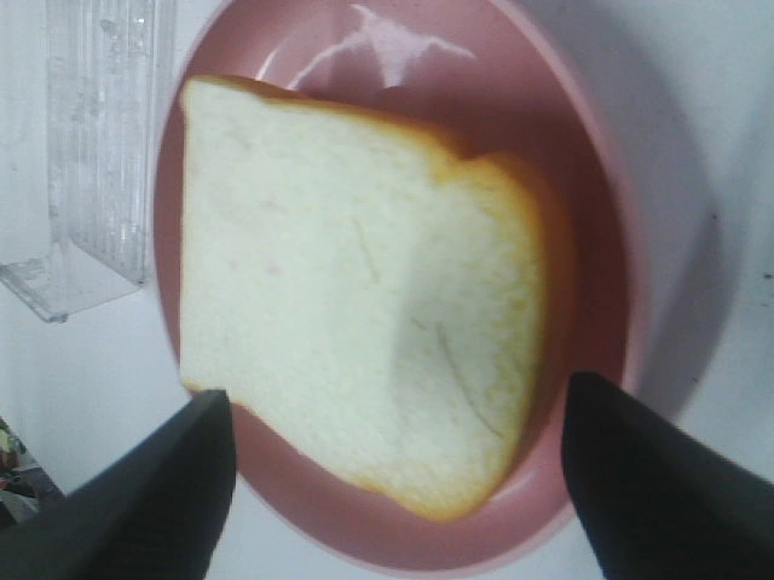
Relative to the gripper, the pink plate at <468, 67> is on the right.
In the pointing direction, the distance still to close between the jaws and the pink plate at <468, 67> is 3.5 inches.
